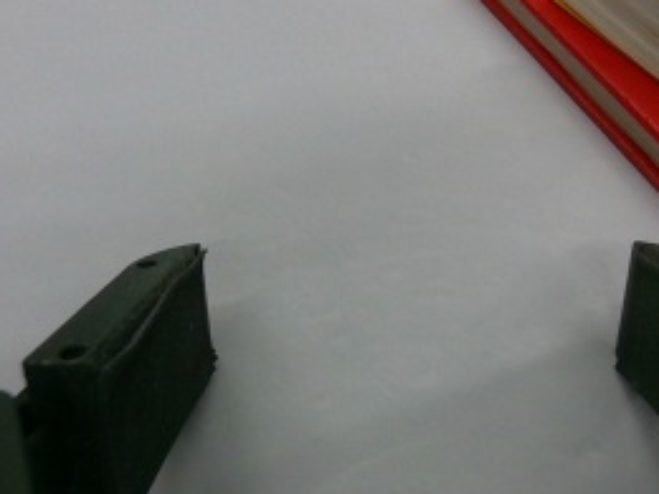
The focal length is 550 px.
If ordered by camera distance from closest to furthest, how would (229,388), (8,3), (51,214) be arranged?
(229,388), (51,214), (8,3)

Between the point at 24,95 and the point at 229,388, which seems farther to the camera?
the point at 24,95

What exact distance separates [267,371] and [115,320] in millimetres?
40

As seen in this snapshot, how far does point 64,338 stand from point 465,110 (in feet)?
0.326

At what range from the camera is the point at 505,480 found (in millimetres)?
91

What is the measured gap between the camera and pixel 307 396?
10.0 cm

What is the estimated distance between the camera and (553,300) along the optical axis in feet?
0.345

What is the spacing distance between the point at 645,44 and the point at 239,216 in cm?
9.5

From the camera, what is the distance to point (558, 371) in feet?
0.324

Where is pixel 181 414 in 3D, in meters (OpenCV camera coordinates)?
(-0.021, 0.024, 0.081)

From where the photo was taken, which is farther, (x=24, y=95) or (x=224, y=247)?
(x=24, y=95)

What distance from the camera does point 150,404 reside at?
0.235ft

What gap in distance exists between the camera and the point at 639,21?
0.360 ft

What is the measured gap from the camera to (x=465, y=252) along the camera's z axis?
11.2 cm

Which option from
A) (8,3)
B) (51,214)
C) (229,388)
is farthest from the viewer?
(8,3)

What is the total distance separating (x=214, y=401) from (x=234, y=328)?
0.014m

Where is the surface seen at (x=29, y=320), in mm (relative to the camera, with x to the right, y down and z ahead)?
(-58, 14, 111)

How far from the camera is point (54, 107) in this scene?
138 mm

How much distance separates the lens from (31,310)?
112 mm

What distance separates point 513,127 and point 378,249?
0.045 m

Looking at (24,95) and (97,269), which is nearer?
(97,269)

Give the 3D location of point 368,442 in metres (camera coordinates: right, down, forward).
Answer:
(0.007, 0.034, 0.096)

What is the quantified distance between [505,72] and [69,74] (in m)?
0.110
